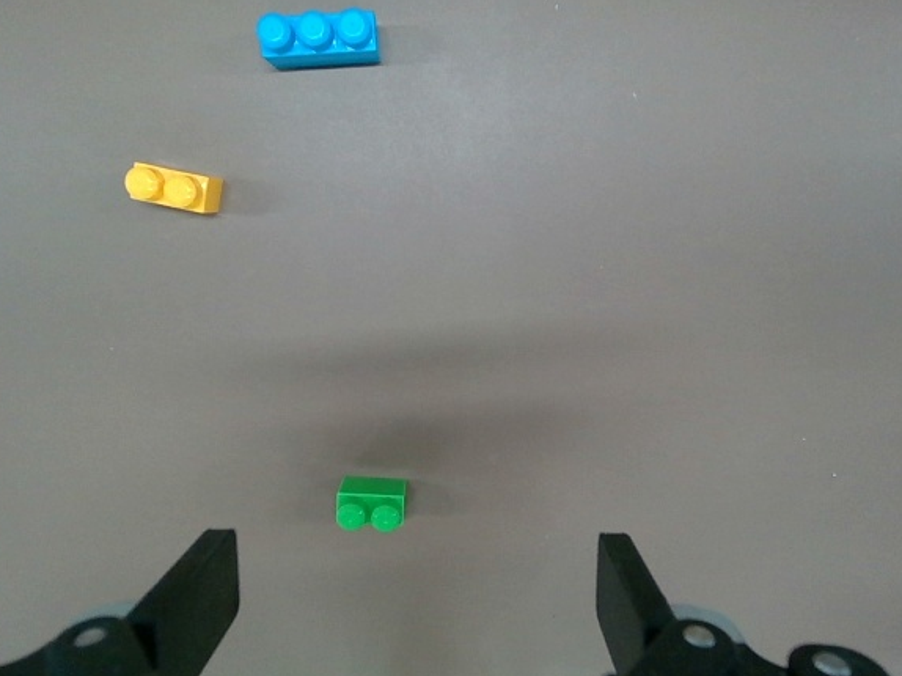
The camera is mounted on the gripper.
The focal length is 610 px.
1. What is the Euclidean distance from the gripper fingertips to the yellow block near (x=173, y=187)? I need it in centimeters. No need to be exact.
Around 44 centimeters to the yellow block near (x=173, y=187).
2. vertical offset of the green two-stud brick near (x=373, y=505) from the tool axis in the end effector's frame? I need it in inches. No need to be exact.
It's 6 inches down in the gripper's frame.
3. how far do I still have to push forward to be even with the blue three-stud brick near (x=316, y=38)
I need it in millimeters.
339 millimeters from the fingertips.
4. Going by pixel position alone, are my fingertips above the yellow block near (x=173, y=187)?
No.
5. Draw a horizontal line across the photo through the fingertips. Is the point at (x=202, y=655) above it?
No.
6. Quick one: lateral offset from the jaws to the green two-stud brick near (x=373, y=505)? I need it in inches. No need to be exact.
It's 3 inches to the left.
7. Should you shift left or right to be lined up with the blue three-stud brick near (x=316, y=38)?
That's left.
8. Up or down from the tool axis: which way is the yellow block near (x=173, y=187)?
Move the gripper up.
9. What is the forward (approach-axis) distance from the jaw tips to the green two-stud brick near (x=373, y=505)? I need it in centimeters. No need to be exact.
That'd be 39 centimeters.
